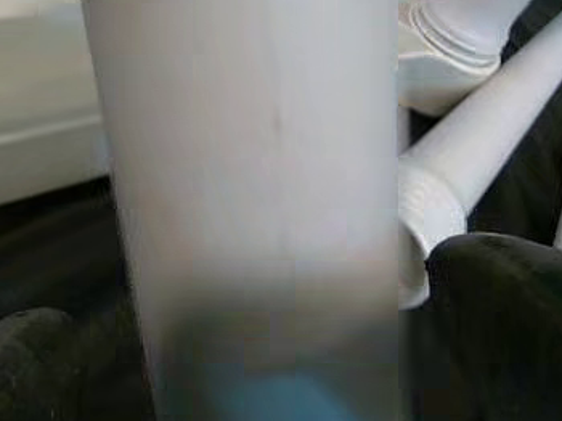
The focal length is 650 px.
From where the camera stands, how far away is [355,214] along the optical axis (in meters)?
0.09

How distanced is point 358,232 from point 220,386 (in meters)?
0.03

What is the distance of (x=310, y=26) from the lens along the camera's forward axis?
77 millimetres

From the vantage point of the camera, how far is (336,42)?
0.259ft

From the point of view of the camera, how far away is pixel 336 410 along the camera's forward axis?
8.7 centimetres

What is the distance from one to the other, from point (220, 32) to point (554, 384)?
53 millimetres

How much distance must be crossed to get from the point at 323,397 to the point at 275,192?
0.03 metres

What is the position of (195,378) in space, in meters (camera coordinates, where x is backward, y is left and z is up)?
(-0.085, 0.011, -0.022)

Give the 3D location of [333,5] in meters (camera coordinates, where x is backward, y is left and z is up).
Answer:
(-0.078, -0.006, 0.024)

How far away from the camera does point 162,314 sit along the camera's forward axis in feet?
0.28

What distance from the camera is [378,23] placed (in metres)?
0.08

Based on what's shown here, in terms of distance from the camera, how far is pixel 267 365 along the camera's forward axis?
0.08 m

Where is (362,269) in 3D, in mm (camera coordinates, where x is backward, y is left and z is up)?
(-87, -10, -8)

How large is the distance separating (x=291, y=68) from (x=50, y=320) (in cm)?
5.2

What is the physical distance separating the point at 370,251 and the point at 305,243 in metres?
0.01

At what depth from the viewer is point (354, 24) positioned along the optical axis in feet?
0.26

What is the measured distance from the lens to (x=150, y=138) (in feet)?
0.26
